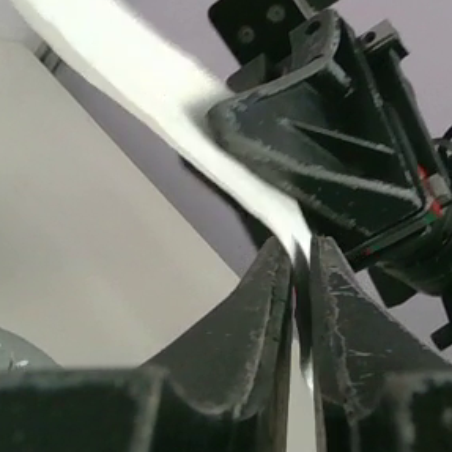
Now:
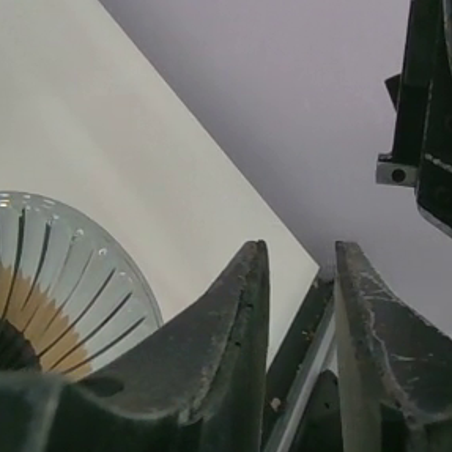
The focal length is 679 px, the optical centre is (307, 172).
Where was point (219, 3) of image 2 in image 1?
hidden
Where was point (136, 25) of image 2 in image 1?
[195, 213]
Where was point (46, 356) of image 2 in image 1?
out of view
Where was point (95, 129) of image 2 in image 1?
[136, 306]
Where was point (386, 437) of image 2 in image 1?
on the gripper
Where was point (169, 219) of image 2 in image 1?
hidden
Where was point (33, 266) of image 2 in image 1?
out of view
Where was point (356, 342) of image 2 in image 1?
on the gripper
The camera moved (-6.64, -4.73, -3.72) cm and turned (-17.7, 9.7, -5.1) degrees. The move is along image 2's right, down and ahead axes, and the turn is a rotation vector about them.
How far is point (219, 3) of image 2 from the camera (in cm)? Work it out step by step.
In image 1: hidden, so can't triangulate
Estimated depth ~ 82.8 cm
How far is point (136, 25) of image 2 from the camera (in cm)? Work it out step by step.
In image 1: (195, 213)
Lens distortion: small
Corrected for the turn = (195, 213) rotated by (17.7, -9.7, 5.1) degrees = (72, -20)
Shift in x = 72 - 136 = -64 px
Pixels from centre = 72 - 307 = -235 px
Depth = (focal length * move right - pixels from centre * move ahead) / shift = (679 * (-6.64) - (-235) * (-3.72)) / (-64) = (-4508.56 - 874.2) / (-64) = -5382.76 / (-64) = 84.1 cm
